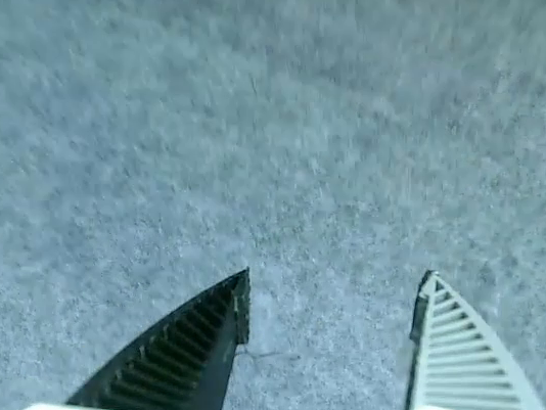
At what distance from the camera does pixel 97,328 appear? ~0.260 m
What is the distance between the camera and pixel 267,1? ~0.227 m
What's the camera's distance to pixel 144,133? ~0.240 m
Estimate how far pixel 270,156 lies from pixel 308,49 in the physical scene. ~0.055 m
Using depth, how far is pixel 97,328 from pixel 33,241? ~0.060 m
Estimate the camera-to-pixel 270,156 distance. ~0.239 m
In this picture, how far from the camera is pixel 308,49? ~0.230 m
